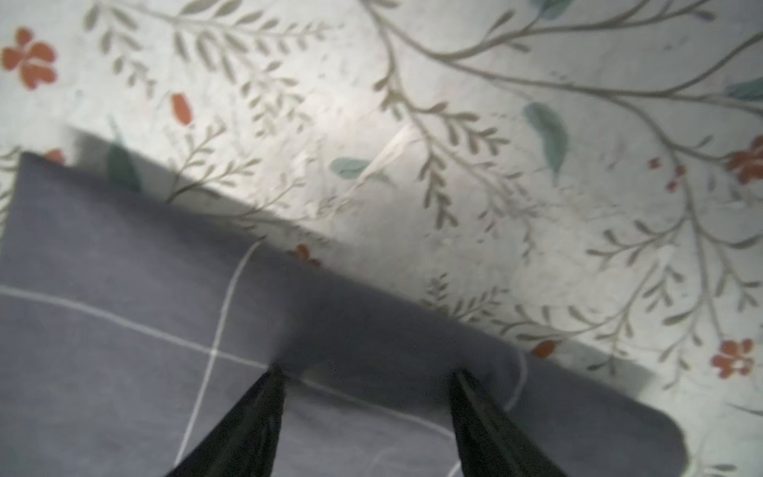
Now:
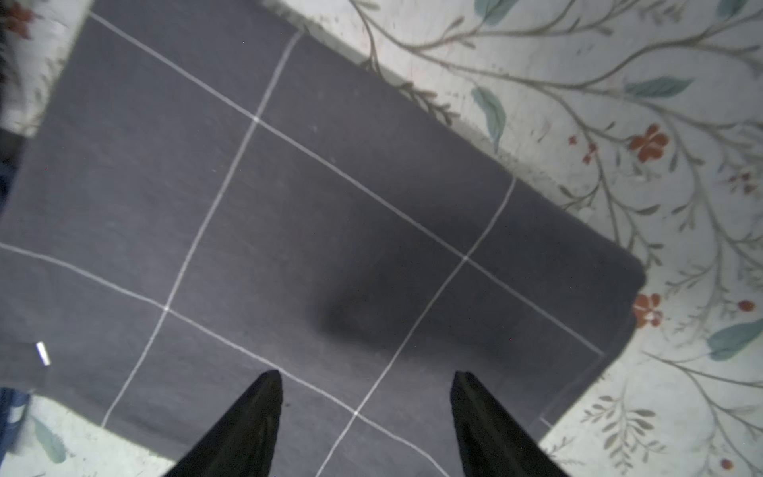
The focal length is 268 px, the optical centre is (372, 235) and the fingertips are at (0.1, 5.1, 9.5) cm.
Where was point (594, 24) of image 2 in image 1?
[690, 8]
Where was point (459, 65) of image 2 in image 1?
[508, 76]
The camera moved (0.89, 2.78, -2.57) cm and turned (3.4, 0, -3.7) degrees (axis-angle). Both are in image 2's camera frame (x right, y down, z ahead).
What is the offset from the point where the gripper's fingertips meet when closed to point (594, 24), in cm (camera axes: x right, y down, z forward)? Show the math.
Match in image 1: (690, 8)
Lens distortion: small
Without the rotation = (690, 8) rotated by (-3.4, 0, 3.7) degrees = (689, 54)
Disparity in x = 689 - 594 = 95 px
Pixels from centre = 689 - 372 = 317 px
Depth = (focal length * move right - pixels from centre * move ahead) / disparity = (268 * 0.89 - 317 * (-2.57)) / 95 = (238.52 - (-814.69)) / 95 = 1053.21 / 95 = 11.1 cm
Right of the camera ~ 9.3 cm
Down from the camera ~ -8.2 cm
Offset = (right, down, depth) - fingertips = (9.3, -8.2, 11.1) - (0.1, 5.1, 9.5) = (9.2, -13.3, 1.6) cm
Between the fingers? no
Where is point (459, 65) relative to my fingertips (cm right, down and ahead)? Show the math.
Match in image 1: (508, 76)
Lens distortion: small
Without the rotation = (508, 76) rotated by (-3.4, 0, 3.7) degrees = (513, 105)
Disparity in x = 513 - 459 = 54 px
Pixels from centre = 513 - 372 = 141 px
Depth = (focal length * move right - pixels from centre * move ahead) / disparity = (268 * 0.89 - 141 * (-2.57)) / 54 = (238.52 - (-362.37)) / 54 = 600.89 / 54 = 11.1 cm
Right of the camera ~ 3.6 cm
Down from the camera ~ -6.6 cm
Offset = (right, down, depth) - fingertips = (3.6, -6.6, 11.1) - (0.1, 5.1, 9.5) = (3.5, -11.7, 1.6) cm
Between the fingers? no
